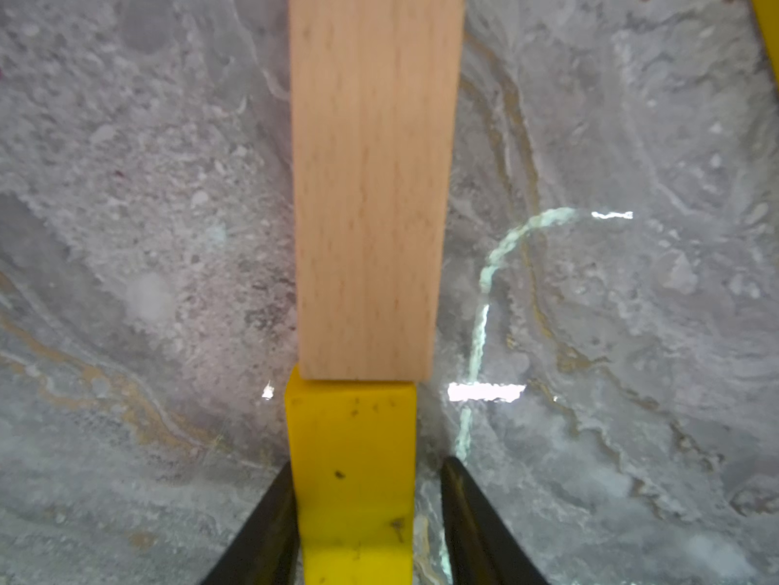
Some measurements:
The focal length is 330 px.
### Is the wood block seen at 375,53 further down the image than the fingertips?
No

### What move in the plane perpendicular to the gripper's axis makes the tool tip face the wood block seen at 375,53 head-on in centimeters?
Right by 0.0 cm and up by 9.6 cm

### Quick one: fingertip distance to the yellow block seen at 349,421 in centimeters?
About 2.9 cm

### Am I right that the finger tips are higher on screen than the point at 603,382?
No

